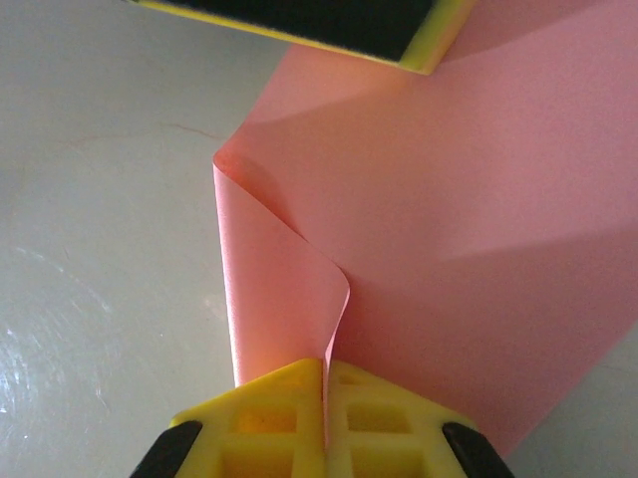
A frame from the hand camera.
estimated depth of the spot at pixel (x=369, y=212): 9.5 cm
estimated depth of the spot at pixel (x=535, y=107): 8.4 cm
estimated depth of the spot at pixel (x=78, y=327): 12.7 cm
estimated depth of the spot at pixel (x=241, y=87): 10.9 cm
